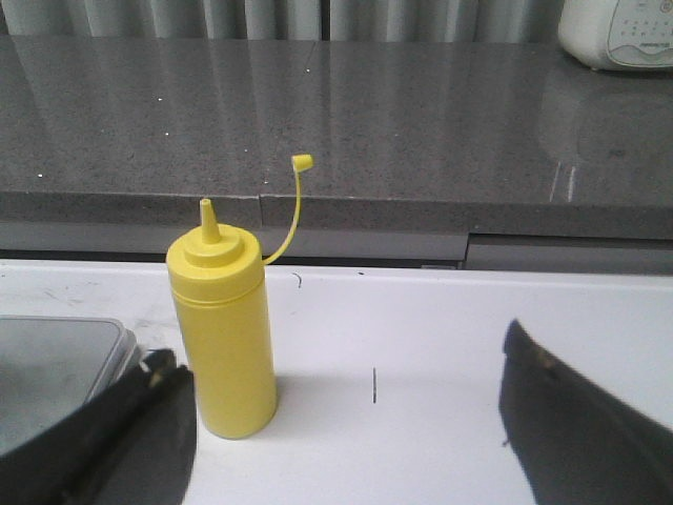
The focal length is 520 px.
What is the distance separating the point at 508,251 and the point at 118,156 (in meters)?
0.459

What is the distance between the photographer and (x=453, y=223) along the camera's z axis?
1.783 feet

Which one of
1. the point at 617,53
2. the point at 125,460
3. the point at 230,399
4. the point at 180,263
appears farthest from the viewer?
the point at 617,53

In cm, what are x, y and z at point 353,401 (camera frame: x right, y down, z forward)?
(1.7, 13.6, 43.9)

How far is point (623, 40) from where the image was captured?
81.0 cm

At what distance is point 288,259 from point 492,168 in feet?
0.833

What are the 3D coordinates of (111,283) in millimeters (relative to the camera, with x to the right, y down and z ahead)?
(-240, 47, 565)

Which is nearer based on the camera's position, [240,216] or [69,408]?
[69,408]

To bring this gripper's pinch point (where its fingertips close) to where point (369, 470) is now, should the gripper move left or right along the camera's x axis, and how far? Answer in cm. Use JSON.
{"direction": "right", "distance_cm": 2.4}

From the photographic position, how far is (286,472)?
0.385 metres

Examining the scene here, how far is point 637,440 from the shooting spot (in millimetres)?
74

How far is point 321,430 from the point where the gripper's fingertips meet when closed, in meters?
0.322

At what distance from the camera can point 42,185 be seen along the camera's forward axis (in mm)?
552

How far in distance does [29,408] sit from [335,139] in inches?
16.98

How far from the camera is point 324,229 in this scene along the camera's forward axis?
56.3 cm

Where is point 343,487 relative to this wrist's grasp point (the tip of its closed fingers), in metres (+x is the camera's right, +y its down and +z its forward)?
(0.004, 0.146, 0.260)

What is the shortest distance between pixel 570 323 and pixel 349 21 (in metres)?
0.740

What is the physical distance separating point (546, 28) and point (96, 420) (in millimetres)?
1136

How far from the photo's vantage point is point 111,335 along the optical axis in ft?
1.475

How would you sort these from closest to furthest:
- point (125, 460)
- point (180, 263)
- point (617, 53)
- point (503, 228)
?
point (125, 460) < point (180, 263) < point (503, 228) < point (617, 53)

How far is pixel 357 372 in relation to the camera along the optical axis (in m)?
0.463

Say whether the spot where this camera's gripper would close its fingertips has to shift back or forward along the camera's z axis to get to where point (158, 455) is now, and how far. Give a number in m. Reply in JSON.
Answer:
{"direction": "back", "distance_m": 0.020}

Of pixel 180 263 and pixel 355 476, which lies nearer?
pixel 180 263

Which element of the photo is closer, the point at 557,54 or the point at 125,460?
the point at 125,460

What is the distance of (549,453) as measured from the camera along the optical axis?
9.2 centimetres

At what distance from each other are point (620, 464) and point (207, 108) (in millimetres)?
731

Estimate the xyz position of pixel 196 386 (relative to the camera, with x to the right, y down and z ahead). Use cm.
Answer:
(-10.2, 10.9, 38.7)
